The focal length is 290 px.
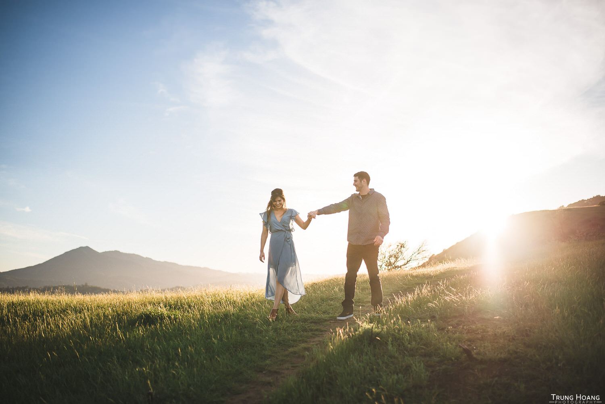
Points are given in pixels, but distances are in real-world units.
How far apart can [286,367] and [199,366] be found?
1288mm

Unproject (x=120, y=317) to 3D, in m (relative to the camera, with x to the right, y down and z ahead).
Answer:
(-4.52, 2.87, 7.23)

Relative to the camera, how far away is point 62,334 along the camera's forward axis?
6.00 meters

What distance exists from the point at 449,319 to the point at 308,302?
4.08 meters

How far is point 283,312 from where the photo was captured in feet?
22.5

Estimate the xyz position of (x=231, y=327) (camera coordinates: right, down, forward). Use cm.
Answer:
(-145, 256, 595)

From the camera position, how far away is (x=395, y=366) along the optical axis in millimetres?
3756

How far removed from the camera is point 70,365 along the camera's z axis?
4867 millimetres

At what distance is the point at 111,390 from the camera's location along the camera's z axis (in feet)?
12.8

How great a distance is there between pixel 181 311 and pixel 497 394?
676 centimetres

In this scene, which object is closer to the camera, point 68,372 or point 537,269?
point 68,372

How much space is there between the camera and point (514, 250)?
947 inches

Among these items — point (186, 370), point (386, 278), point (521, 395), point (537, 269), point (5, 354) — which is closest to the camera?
point (521, 395)

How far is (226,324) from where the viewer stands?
6156 millimetres

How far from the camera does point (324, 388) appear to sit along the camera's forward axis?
351 centimetres

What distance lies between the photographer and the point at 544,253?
15.9 m

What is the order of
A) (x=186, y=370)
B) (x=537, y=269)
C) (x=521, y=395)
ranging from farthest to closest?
(x=537, y=269)
(x=186, y=370)
(x=521, y=395)

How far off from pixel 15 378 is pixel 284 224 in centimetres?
518

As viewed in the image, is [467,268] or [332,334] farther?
[467,268]

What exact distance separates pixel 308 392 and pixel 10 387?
175 inches

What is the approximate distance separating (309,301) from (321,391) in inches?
198

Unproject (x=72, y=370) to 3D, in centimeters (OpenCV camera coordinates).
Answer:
(-365, 267, 461)

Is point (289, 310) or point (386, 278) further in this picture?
point (386, 278)
